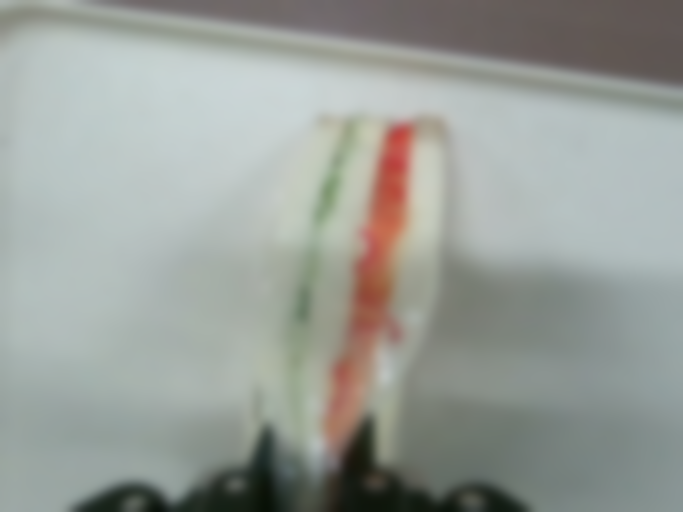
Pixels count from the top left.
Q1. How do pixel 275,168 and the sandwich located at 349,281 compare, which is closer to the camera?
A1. The sandwich located at 349,281.

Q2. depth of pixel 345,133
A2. 7.9 inches.

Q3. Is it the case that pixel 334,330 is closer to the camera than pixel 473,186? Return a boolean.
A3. True

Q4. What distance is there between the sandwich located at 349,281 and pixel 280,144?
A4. 3.2 inches.

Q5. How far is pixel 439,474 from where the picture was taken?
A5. 9.0 inches.

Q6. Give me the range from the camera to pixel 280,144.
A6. 8.4 inches.

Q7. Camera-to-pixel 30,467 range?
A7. 9.4 inches.

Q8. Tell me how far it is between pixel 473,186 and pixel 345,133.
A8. 2.0 inches.

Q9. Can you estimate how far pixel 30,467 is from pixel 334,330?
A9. 6.8 inches.

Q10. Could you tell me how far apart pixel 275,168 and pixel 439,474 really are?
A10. 5.4 inches.

